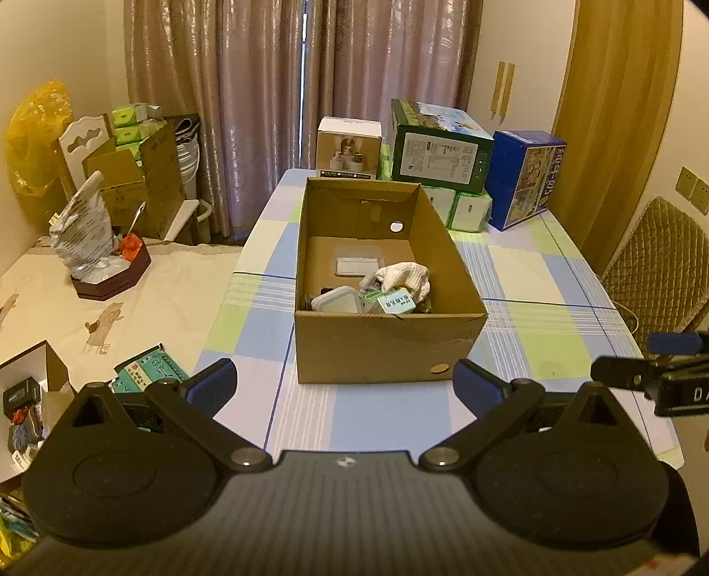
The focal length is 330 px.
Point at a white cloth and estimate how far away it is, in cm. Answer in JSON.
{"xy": [404, 274], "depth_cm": 47.2}
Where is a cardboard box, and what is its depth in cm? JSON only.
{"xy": [348, 216], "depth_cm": 62.1}
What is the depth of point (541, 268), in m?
0.64
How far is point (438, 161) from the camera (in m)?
0.62
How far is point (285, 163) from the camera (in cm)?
169.2
